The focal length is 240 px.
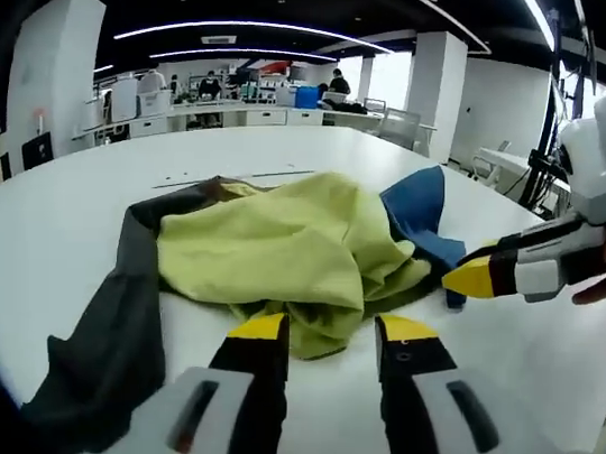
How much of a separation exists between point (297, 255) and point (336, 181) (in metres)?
0.079

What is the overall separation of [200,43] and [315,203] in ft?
21.365

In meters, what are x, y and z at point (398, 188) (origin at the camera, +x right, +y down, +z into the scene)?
(0.101, -0.040, 0.235)

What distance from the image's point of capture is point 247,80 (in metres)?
4.870

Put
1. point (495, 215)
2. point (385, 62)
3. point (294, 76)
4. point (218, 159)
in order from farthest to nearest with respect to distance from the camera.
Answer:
point (294, 76) > point (385, 62) > point (218, 159) > point (495, 215)

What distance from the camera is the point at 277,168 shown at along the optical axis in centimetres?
42.9

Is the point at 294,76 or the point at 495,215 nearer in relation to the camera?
the point at 495,215

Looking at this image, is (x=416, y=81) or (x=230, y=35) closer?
(x=416, y=81)

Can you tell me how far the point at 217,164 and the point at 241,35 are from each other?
19.600 feet

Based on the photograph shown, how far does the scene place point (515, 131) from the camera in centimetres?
262.9

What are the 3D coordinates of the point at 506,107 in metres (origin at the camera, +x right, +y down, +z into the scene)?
(3.585, -2.164, 2.648)

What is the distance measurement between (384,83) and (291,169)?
546.3 centimetres

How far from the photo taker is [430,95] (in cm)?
318.2

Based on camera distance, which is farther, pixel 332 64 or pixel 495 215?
pixel 332 64

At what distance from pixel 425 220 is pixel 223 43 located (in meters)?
6.460

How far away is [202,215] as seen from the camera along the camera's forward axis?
0.717 feet

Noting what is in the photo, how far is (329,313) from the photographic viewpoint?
13.6 cm

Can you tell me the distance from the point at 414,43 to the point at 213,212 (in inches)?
213.65

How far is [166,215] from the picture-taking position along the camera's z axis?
0.720 feet

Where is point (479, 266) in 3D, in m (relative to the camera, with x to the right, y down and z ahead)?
(0.115, 0.027, 0.123)

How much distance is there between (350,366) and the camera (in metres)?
0.128

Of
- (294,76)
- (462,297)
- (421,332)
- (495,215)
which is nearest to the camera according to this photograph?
(421,332)

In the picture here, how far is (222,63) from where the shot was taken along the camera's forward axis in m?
4.882
